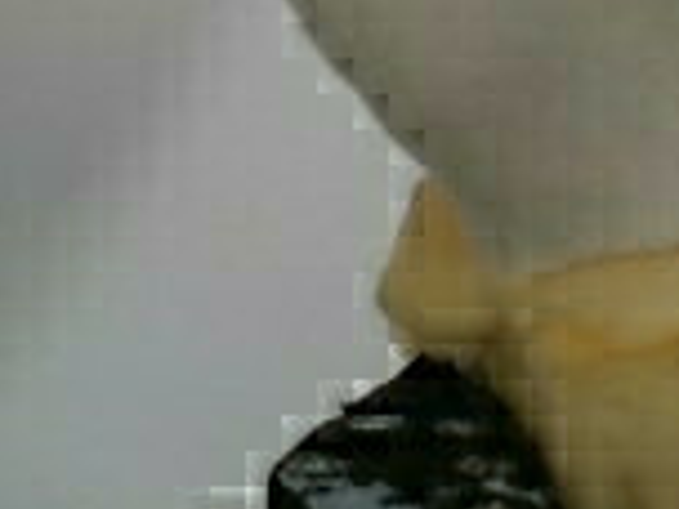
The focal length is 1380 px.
Give me the depth of the spot at (373,354). It's 0.387 meters away.
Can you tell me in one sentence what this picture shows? It is a blurry close-up of a yellowish object beside a dark, pale-streaked shape, with plain greyish areas around them.
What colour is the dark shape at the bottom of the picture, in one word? Black
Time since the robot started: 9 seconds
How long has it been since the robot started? It has been 9 seconds since the robot started.
